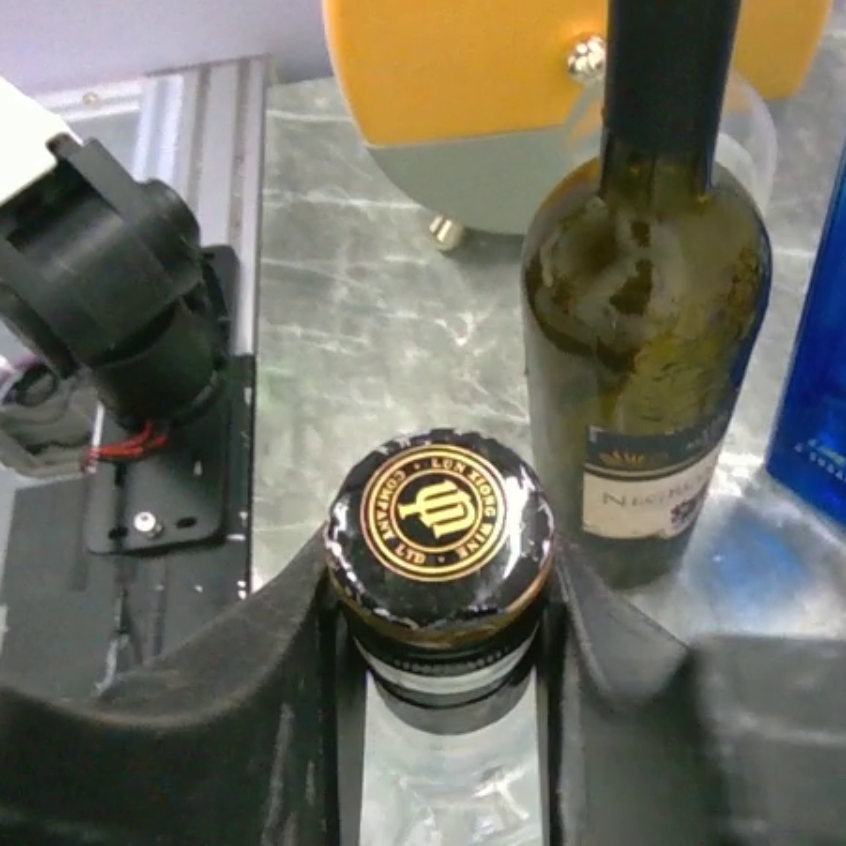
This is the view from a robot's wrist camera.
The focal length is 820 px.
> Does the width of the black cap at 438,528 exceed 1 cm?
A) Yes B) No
A) Yes
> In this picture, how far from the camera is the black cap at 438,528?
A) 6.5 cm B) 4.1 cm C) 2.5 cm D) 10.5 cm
D) 10.5 cm
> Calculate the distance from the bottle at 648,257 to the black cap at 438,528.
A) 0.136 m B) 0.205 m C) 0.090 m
A) 0.136 m
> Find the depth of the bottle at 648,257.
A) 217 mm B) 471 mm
A) 217 mm
